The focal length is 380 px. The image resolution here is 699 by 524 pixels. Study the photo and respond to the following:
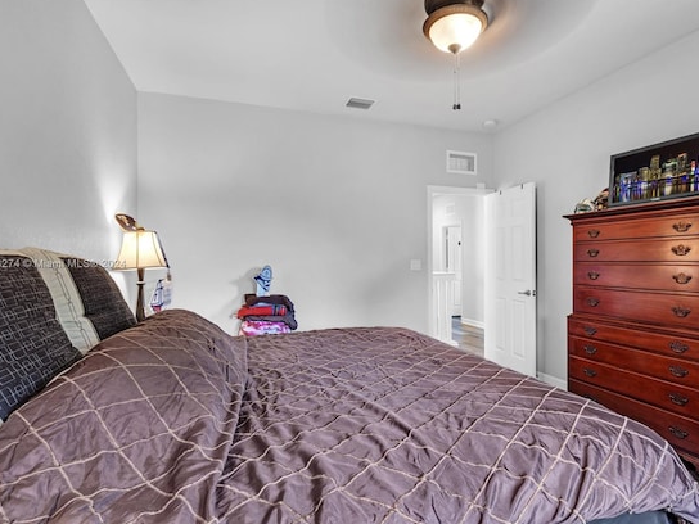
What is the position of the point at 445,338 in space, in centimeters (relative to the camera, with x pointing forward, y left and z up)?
(525, -135, -107)

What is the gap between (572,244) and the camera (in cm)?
306

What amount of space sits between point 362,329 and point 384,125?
248 centimetres

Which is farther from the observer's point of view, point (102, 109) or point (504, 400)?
point (102, 109)

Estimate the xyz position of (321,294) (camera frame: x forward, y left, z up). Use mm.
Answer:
(3882, 268, -331)

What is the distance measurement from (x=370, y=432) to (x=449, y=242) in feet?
25.0

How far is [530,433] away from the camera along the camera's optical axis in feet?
3.43

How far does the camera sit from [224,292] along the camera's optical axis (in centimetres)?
361

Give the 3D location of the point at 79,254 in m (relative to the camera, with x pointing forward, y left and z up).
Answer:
(2.11, 1.42, 0.04)

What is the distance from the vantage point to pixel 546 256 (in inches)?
145

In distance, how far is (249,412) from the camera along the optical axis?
4.18 feet

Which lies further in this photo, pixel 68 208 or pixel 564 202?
pixel 564 202

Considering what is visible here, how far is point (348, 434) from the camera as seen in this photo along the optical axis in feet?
3.59

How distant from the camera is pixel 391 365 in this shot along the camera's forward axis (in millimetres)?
1790

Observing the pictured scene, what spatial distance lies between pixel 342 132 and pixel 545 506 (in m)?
3.69

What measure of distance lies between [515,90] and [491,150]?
124 cm

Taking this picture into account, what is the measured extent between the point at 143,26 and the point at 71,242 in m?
1.46

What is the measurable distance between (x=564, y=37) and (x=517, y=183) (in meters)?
1.81

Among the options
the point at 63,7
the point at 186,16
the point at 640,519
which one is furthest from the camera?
the point at 186,16

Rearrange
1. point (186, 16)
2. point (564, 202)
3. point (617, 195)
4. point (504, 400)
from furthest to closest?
point (564, 202) → point (617, 195) → point (186, 16) → point (504, 400)

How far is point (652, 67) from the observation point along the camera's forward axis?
8.84 ft

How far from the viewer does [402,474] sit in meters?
0.89

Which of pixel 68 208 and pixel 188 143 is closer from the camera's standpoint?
pixel 68 208
